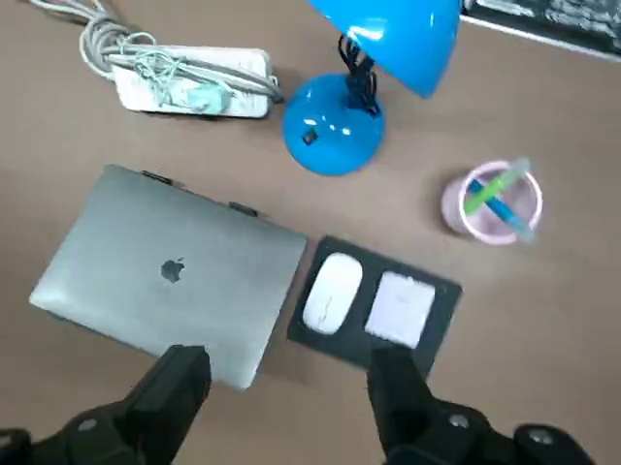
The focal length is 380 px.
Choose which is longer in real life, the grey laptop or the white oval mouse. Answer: grey laptop
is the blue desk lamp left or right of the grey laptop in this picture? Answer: right
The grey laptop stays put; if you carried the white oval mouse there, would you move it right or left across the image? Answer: left
